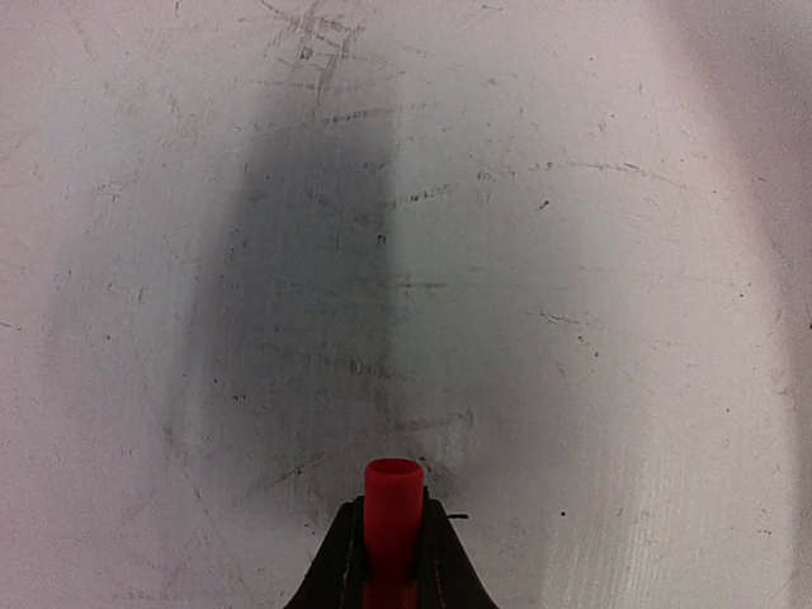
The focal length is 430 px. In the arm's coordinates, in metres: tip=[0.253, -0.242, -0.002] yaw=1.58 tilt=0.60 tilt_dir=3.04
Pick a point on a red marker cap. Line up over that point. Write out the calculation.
Red marker cap: at (392, 489)
Going straight down, the gripper lands at: (395, 509)
Offset right in the image ≈ -0.002 m
Offset up in the image ≈ 0.013 m
Image right, in the arm's axes = (cos(yaw), sin(yaw)) = (cos(1.58), sin(1.58)) = (-0.009, 1.000)
Image up, in the arm's axes = (-sin(yaw), cos(yaw)) = (-1.000, -0.009)
Move = offset right * image right + offset up * image up = -0.002 * (-0.009, 1.000) + 0.013 * (-1.000, -0.009) = (-0.013, -0.002) m
Goal = tip + move = (0.253, -0.242) + (-0.013, -0.002) = (0.240, -0.244) m
Distance to move = sqrt((-0.013)^2 + (-0.002)^2) = 0.013 m
Lined up before moving (within 0.02 m)? 0.013 < 0.02, so yes
